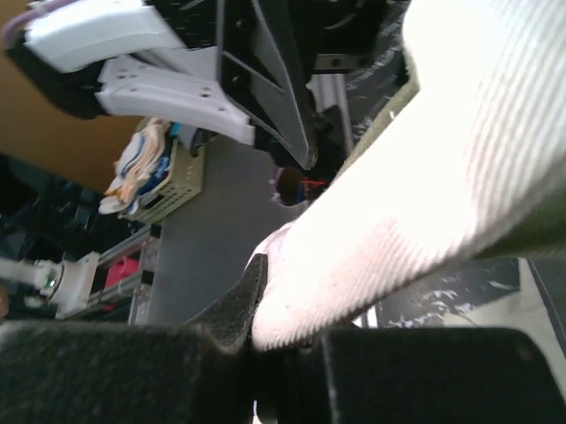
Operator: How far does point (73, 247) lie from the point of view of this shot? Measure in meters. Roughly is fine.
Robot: It's about 2.63 meters away.
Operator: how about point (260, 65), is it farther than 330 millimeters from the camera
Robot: no
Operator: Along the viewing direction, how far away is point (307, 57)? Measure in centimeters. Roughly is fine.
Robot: Point (307, 57) sits about 22 centimeters away.
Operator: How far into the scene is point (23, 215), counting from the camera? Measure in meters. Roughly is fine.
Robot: 2.42 meters.
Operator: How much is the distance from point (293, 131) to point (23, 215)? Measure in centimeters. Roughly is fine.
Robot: I get 282 centimeters.
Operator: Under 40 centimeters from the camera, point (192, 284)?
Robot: no
